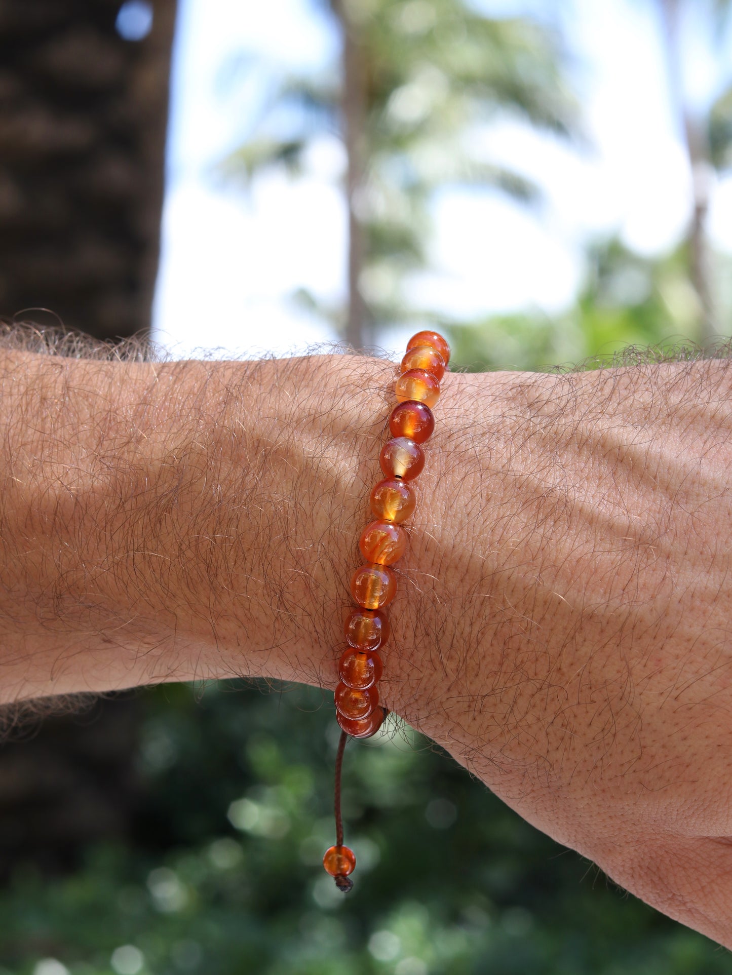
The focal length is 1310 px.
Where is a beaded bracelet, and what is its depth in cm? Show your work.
Position in the image: (377, 561)
Endpoints: (338, 885), (424, 332)
Span in the image = √((424 − 338)² + (885 − 332)²) = 560 px
Real span ≈ 9.5 cm
Distance = focal length × real span / span in the image = 1310 × 9.5 / 560 = 22.2 cm
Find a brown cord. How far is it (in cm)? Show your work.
Position in the image: (339, 819)
Endpoints: (341, 731), (345, 893)
Span in the image = √((345 − 341)² + (893 − 731)²) = 162 px
Real span ≈ 2.9 cm
Distance = focal length × real span / span in the image = 1310 × 2.9 / 162 = 23.5 cm
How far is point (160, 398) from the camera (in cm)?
24.5
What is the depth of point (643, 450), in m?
0.22
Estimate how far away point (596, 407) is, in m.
0.23
